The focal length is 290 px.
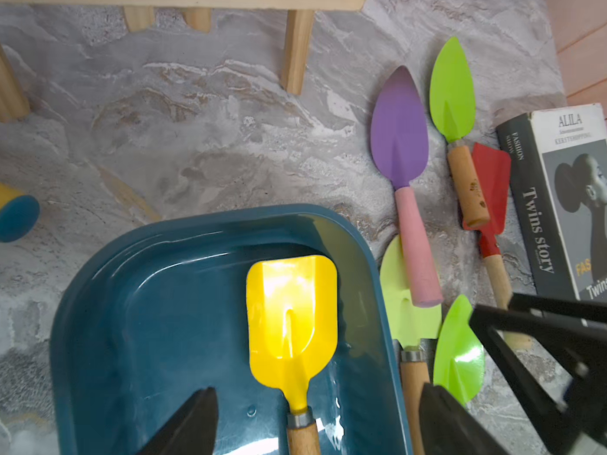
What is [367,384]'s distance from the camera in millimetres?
199

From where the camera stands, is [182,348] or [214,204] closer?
[182,348]

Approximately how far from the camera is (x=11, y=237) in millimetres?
156

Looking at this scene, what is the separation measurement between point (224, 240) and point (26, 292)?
0.110m

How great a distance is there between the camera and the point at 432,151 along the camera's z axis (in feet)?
1.018

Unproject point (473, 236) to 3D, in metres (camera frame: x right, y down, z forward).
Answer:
(0.192, 0.009, 0.319)

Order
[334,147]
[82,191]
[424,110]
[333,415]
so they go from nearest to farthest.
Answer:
[82,191] < [333,415] < [334,147] < [424,110]

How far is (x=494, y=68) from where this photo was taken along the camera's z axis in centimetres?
36.9

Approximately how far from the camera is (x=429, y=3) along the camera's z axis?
1.097ft

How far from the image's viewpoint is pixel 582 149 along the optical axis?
0.354 metres

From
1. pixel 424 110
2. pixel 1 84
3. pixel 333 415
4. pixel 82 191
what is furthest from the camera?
pixel 424 110

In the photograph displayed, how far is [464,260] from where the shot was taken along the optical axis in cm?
31.0

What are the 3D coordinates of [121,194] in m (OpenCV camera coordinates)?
(-0.117, -0.019, 0.195)

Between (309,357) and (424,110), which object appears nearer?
(309,357)

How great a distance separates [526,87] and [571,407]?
40.7cm

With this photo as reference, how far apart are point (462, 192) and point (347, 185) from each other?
0.418ft

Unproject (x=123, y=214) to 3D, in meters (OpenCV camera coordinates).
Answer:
(-0.115, -0.008, 0.194)

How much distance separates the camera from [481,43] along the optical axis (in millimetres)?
364

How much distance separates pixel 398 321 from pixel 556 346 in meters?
0.127

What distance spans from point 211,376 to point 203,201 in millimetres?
112

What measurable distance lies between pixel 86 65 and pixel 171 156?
7.0cm

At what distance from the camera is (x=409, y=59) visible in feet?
1.022
